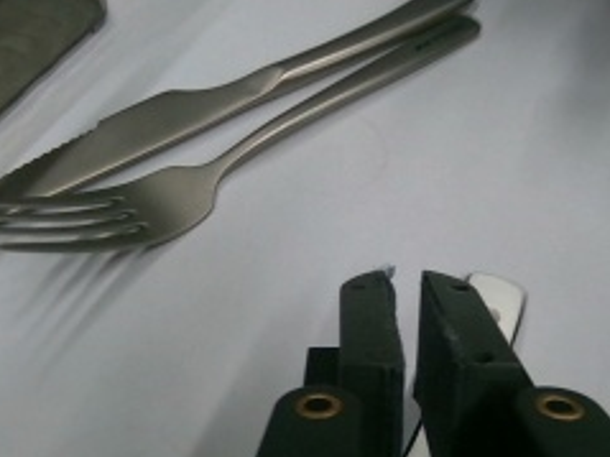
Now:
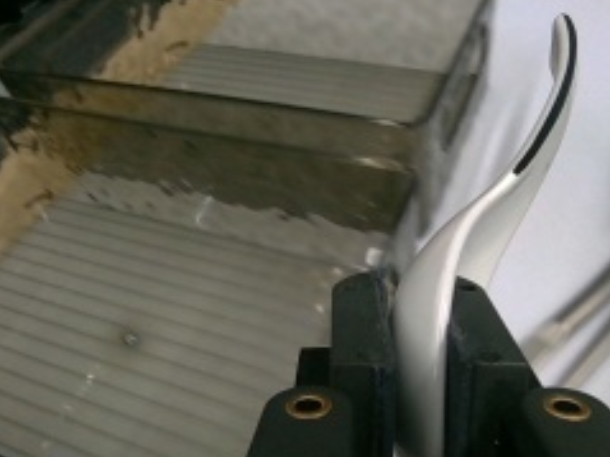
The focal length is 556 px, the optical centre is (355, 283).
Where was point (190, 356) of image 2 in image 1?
out of view
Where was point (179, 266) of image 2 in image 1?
out of view
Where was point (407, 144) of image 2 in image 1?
out of view
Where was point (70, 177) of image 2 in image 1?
out of view
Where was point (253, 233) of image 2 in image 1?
out of view
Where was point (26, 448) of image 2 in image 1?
out of view
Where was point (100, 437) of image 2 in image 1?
out of view
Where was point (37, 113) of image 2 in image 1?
out of view
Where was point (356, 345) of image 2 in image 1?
on the gripper
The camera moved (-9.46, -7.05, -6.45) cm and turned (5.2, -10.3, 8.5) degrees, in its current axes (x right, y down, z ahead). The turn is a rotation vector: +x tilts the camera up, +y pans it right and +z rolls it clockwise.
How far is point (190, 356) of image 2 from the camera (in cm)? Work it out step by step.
In image 1: out of view, so can't triangulate
Depth by eye ≈ 26.9 cm
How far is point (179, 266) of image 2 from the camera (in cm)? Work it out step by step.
In image 1: out of view, so can't triangulate
Depth by eye ≈ 30.4 cm
